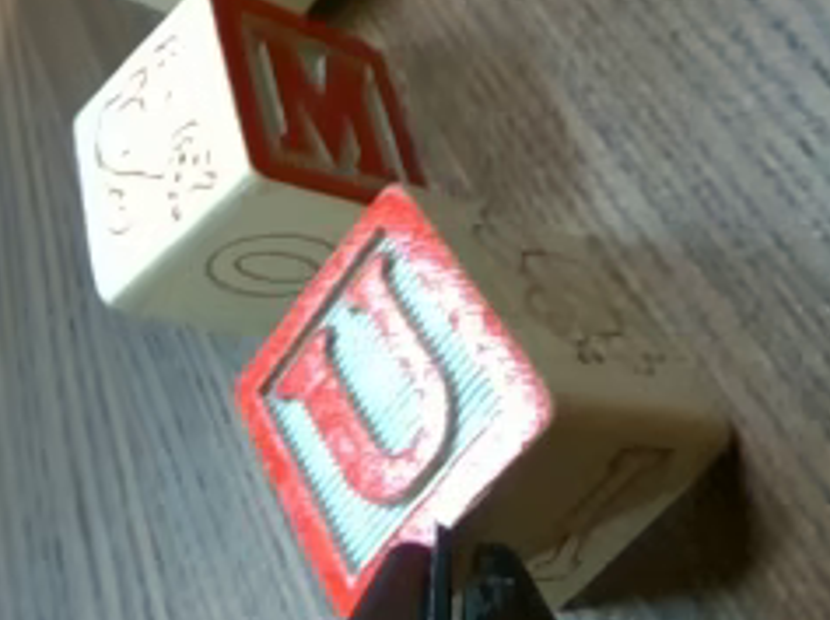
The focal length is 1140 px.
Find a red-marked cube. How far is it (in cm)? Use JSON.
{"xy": [478, 404], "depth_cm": 9.5}
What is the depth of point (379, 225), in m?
0.107
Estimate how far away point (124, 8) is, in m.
0.208
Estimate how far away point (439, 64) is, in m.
0.149
